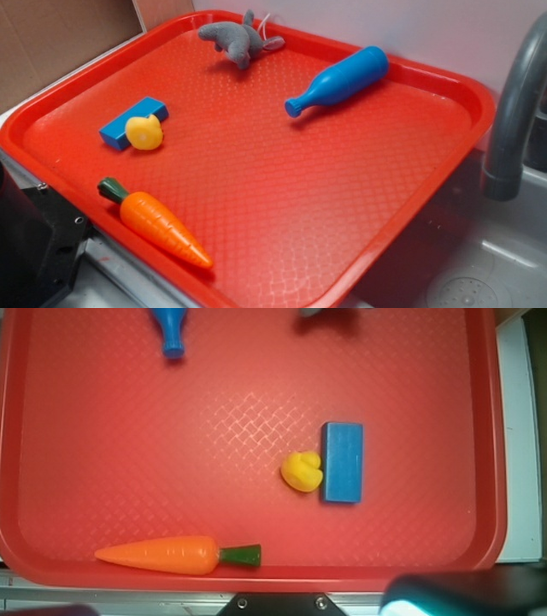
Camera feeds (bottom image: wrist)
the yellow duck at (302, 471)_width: 31 millimetres
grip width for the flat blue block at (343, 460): 32 millimetres
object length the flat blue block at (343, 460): 60 millimetres
